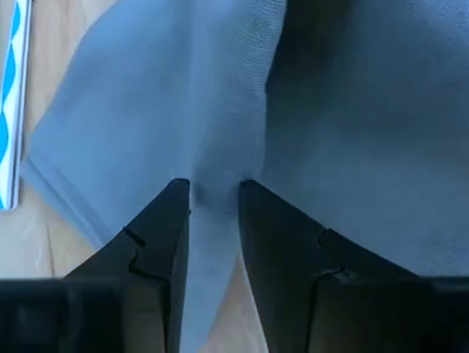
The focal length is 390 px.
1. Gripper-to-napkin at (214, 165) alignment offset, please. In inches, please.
0.1 left, 0.3 up
